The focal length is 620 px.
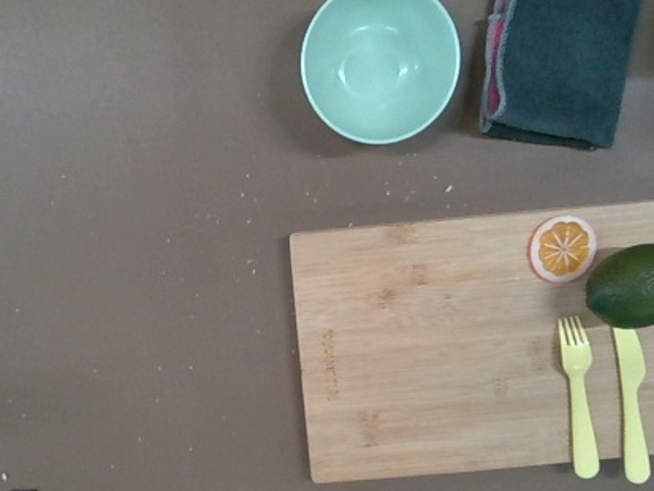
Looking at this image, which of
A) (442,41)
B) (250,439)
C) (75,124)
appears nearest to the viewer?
(442,41)

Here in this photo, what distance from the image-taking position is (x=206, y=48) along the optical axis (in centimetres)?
51.5

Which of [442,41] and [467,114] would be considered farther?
[467,114]

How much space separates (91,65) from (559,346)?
0.472 meters

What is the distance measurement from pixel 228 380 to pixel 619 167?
0.392 metres

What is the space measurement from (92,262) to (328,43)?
0.276m

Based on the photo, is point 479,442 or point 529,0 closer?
point 529,0

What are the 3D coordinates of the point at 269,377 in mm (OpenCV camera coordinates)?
(-53, 123, 561)

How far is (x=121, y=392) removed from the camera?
0.554m

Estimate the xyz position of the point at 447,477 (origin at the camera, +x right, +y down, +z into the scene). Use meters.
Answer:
(0.115, 0.223, 0.587)

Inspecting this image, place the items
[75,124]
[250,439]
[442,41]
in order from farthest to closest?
[250,439] → [75,124] → [442,41]

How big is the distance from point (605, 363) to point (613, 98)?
8.99 inches

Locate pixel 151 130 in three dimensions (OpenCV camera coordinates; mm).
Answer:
(-151, -98, 521)

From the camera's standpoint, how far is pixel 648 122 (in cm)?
55.0

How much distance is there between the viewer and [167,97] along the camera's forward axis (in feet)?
1.701

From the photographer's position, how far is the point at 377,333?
547 mm

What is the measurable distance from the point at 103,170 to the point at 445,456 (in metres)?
0.406

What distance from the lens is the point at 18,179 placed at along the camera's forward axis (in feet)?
1.703

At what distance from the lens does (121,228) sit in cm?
53.2

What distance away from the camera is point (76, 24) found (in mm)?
504

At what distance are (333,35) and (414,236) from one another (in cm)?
17.7

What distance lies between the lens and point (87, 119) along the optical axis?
516 millimetres
